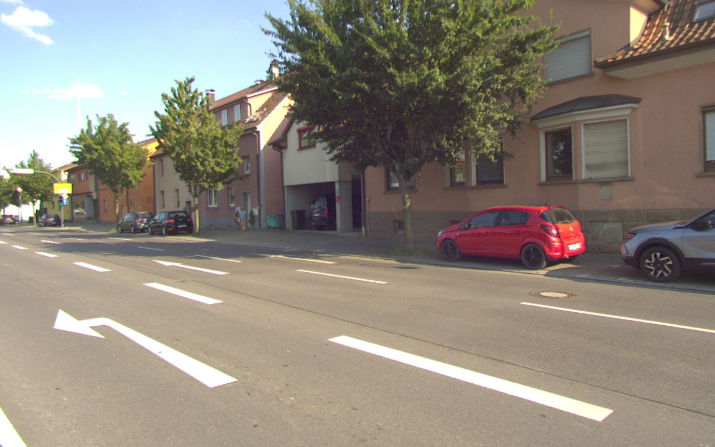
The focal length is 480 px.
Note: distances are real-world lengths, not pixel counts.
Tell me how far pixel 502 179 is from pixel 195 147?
55.3 feet

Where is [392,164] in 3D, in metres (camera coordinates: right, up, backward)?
(1.08, 1.76, -14.64)

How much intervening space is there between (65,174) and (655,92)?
7333 cm

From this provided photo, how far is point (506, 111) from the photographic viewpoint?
521 inches

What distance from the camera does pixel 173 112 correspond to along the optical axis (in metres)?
27.0

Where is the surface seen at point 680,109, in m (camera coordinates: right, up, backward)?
(7.93, 2.71, -11.54)

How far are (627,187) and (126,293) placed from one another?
12228 millimetres

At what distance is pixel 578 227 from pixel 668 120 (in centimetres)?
362

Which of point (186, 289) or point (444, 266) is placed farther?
point (444, 266)

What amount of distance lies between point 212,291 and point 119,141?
32.6 m

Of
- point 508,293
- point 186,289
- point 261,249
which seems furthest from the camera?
point 261,249

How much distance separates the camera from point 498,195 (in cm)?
1568

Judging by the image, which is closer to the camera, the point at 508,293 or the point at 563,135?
the point at 508,293

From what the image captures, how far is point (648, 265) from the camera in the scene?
9174 mm

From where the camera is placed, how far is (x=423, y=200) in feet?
60.4

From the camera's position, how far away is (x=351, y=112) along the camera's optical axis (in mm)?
14140

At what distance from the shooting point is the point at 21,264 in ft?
52.7

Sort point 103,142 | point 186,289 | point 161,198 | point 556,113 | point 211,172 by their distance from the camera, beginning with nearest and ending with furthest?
point 186,289 → point 556,113 → point 211,172 → point 103,142 → point 161,198

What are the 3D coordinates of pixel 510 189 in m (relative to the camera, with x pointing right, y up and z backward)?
(4.94, 1.06, -15.37)

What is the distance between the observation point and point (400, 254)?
15.3 meters

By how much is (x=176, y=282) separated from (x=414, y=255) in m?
6.87

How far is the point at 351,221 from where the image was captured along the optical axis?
75.7 feet

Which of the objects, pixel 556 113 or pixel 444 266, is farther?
pixel 556 113
